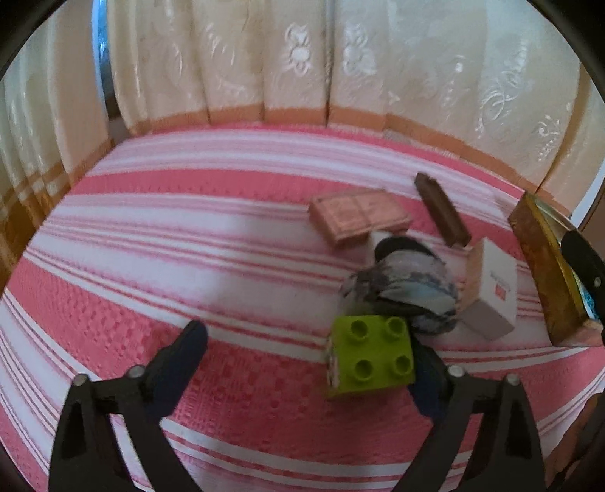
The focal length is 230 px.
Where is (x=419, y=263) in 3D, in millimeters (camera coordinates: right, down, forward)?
(57, 2, 95)

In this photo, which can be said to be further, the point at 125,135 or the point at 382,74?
the point at 125,135

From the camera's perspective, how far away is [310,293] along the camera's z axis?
0.14 metres

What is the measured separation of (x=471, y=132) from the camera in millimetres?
269

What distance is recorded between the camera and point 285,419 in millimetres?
93

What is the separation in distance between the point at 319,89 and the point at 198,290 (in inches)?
12.05

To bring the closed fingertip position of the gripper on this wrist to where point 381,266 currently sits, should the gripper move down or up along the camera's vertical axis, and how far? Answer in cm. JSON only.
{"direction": "up", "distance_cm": 3.1}

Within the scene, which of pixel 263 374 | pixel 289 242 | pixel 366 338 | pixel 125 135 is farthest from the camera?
pixel 125 135

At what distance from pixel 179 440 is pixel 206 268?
110mm

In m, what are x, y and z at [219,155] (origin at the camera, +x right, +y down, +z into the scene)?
(-0.092, -0.125, 0.250)

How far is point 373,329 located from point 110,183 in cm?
33.5

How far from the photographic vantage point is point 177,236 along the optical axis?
0.541 ft

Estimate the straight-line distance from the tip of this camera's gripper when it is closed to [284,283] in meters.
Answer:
0.02

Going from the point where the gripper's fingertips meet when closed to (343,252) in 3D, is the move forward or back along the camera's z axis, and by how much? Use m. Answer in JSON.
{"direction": "forward", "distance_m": 0.031}

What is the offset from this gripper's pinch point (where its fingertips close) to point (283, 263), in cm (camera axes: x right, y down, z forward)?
(-0.8, -3.1, 2.2)

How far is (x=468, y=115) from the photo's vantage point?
241 millimetres

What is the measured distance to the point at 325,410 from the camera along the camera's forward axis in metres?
0.10

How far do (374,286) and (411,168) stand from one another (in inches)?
9.19

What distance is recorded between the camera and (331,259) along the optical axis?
157mm

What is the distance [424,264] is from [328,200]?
0.298 feet

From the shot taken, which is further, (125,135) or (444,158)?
(125,135)

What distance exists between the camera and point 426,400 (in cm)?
6.5

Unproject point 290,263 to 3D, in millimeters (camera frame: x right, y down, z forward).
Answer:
(-3, 3, 153)

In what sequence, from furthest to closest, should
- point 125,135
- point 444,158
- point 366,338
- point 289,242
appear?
point 125,135 > point 444,158 > point 289,242 > point 366,338

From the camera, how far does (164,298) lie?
0.431 feet

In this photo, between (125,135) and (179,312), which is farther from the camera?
(125,135)

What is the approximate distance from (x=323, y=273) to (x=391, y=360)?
8.0 cm
